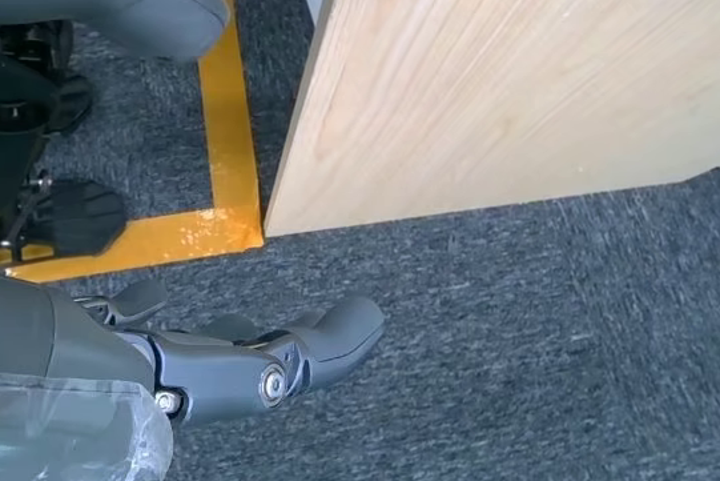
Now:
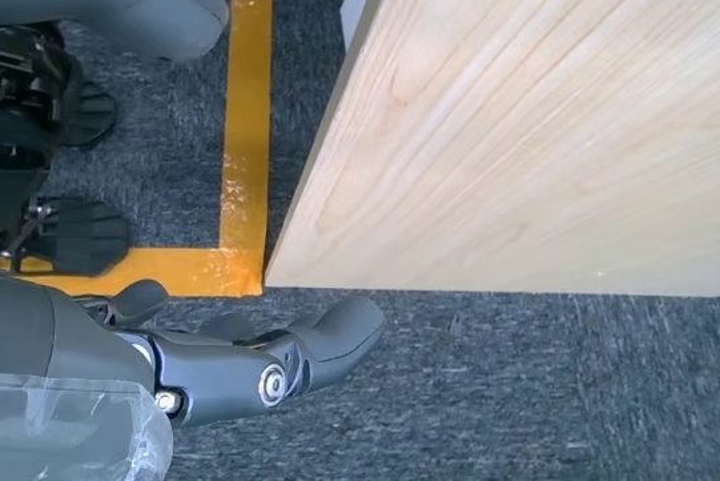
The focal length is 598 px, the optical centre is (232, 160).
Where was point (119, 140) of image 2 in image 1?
[98, 119]
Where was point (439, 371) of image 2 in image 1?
[444, 289]
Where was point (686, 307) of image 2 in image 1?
[659, 194]
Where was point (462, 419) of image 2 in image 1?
[472, 330]
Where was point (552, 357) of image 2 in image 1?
[546, 260]
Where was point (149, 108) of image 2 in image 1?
[124, 84]
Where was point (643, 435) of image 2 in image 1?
[638, 316]
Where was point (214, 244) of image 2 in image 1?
[210, 205]
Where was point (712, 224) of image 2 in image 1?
[679, 93]
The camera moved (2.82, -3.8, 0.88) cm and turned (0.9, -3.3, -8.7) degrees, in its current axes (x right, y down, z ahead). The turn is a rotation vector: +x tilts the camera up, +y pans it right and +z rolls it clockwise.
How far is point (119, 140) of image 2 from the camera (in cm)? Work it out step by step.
Match in image 1: (98, 119)
Lens distortion: small
Without the rotation = (98, 119) rotated by (-0.9, 3.3, 8.7) degrees = (141, 112)
Disparity in y = 112 - 140 = -28 px
Pixels from centre = 112 - 160 = -48 px
Depth = (focal length * move down - pixels from centre * move ahead) / disparity = (598 * (-3.8) - (-48) * 0.88) / (-28) = (-2272.4 - (-42.24)) / (-28) = -2230.16 / (-28) = 79.6 cm
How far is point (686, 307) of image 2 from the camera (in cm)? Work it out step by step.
Match in image 1: (659, 194)
Lens distortion: small
Without the rotation = (659, 194) rotated by (-0.9, 3.3, 8.7) degrees = (703, 275)
Disparity in y = 275 - 307 = -32 px
Pixels from centre = 275 - 160 = 115 px
Depth = (focal length * move down - pixels from centre * move ahead) / disparity = (598 * (-3.8) - 115 * 0.88) / (-32) = (-2272.4 - 101.2) / (-32) = -2373.6 / (-32) = 74.2 cm
